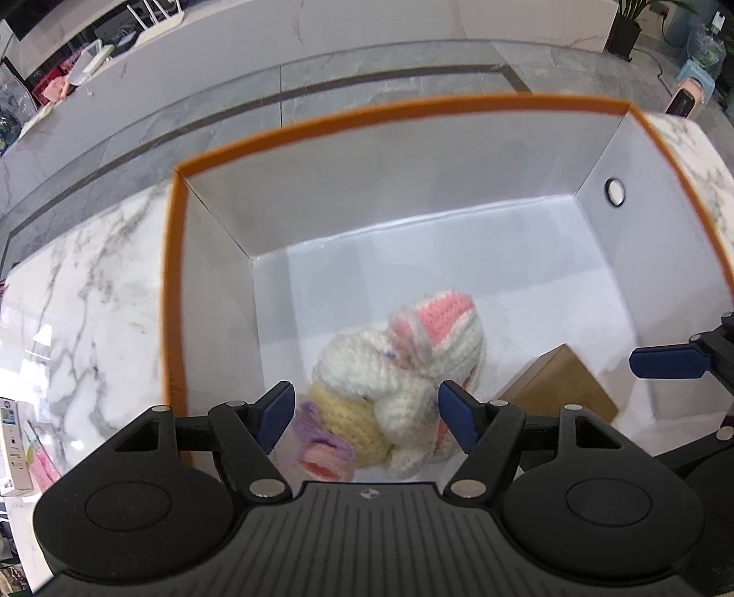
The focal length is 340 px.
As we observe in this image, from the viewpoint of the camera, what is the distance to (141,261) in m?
0.257

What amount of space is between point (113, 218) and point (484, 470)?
15.42 inches

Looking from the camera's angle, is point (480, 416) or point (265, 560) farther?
point (480, 416)

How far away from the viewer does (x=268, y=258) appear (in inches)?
9.50

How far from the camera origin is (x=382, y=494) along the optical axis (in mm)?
60

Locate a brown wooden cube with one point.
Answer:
[564, 385]

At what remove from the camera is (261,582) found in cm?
3.8

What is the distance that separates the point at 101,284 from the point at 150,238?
73 millimetres

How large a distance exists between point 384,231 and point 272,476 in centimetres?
20.0

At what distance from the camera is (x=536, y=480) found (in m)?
0.058

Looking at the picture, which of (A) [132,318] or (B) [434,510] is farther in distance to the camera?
(A) [132,318]

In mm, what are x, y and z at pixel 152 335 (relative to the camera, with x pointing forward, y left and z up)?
(237, 182, -21)

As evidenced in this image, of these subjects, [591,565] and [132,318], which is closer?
[591,565]

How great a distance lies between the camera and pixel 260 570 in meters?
0.040

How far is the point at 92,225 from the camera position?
28.0cm

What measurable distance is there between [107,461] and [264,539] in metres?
0.044

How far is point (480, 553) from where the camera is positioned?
0.042 m

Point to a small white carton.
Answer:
[16,450]

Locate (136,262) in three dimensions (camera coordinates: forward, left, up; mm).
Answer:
(258, 220, 43)
